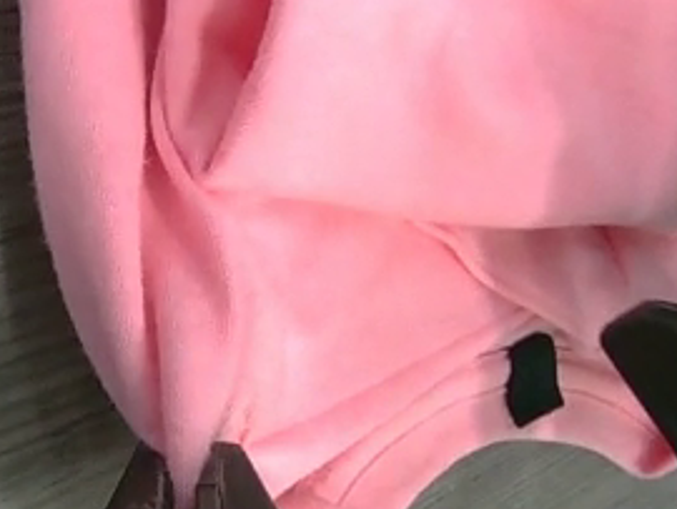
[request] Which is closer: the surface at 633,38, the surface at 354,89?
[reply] the surface at 354,89
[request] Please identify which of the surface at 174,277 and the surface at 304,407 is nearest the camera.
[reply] the surface at 174,277
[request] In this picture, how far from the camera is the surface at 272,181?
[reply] ~6.1 inches
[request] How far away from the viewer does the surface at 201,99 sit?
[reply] ~6.0 inches
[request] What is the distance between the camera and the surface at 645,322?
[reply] ~7.5 inches
